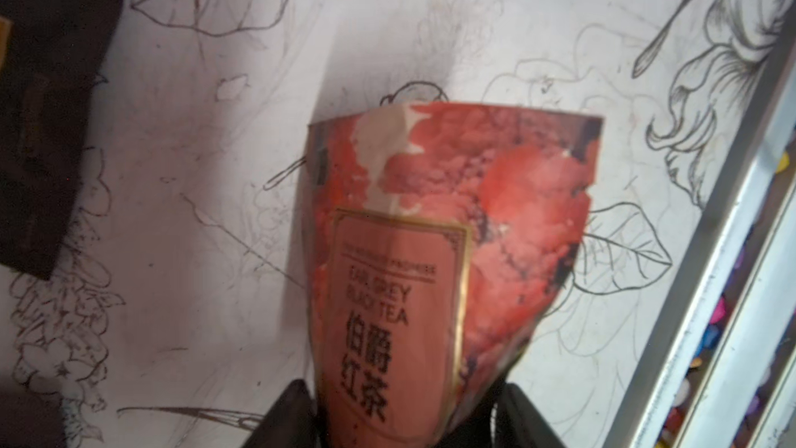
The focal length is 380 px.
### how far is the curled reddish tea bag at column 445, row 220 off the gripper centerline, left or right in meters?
0.007 meters to the right

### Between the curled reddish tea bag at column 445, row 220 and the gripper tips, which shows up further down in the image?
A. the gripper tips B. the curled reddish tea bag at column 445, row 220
A

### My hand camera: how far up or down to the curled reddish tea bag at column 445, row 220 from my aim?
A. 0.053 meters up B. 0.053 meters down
A

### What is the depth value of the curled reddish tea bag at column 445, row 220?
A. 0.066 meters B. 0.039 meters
A

